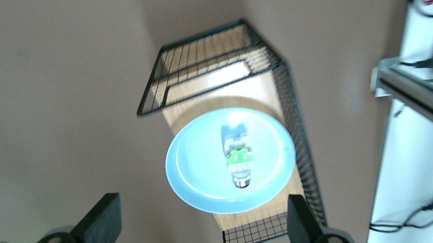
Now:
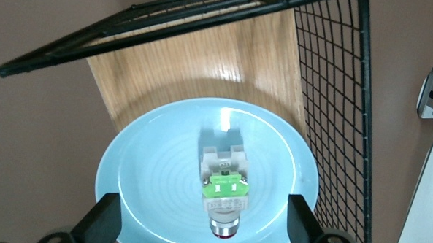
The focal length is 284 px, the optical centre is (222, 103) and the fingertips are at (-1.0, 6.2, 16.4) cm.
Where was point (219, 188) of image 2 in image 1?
[236, 158]
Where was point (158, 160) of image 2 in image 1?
[199, 147]
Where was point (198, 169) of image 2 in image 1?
[223, 149]
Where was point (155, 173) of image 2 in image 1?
[197, 155]
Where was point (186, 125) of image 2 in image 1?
[213, 124]
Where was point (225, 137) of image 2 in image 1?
[236, 129]
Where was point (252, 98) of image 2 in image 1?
[249, 104]
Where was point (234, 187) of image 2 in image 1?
[244, 157]
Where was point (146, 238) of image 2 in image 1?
[195, 195]
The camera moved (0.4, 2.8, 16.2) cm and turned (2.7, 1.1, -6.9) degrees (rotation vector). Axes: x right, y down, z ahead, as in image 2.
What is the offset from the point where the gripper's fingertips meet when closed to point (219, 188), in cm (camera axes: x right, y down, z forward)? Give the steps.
Match in image 1: (236, 158)
Lens distortion: small
Without the rotation = (236, 158) rotated by (-2.7, -1.1, 6.9) degrees = (223, 173)
Disparity in y = 173 - 188 = -15 px
Pixels from centre = 173 - 103 = 70 px
Depth = (focal length × move down - pixels from centre × move ahead) / disparity = (284 × 2.8 - 70 × 16.2) / (-15) = (795.2 - 1134) / (-15) = -338.8 / (-15) = 22.6 cm
Right of the camera = (x - centre x) × depth / focal length = (219 - 222) × 22.6 / 284 = -0.2 cm
Down from the camera = (y - centre y) × depth / focal length = (188 - 103) × 22.6 / 284 = 6.8 cm
Offset = (right, down, depth) - fingertips = (-0.2, 6.8, 22.6) - (-1.0, 6.2, 16.4) = (0.8, 0.6, 6.2) cm
Between the fingers? no
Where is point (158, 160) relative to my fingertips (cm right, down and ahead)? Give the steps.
Match in image 1: (199, 147)
Lens distortion: small
Without the rotation = (199, 147) rotated by (-2.7, -1.1, 6.9) degrees = (187, 157)
Disparity in x = 187 - 158 = 29 px
Pixels from centre = 187 - 222 = -35 px
Depth = (focal length × move right - pixels from centre × move ahead) / disparity = (284 × 0.4 - (-35) × 16.2) / 29 = (113.6 - (-567)) / 29 = 680.6 / 29 = 23.5 cm
Right of the camera = (x - centre x) × depth / focal length = (158 - 222) × 23.5 / 284 = -5.3 cm
Down from the camera = (y - centre y) × depth / focal length = (160 - 103) × 23.5 / 284 = 4.7 cm
Offset = (right, down, depth) - fingertips = (-5.3, 4.7, 23.5) - (-1.0, 6.2, 16.4) = (-4.3, -1.5, 7.1) cm
Between the fingers? no
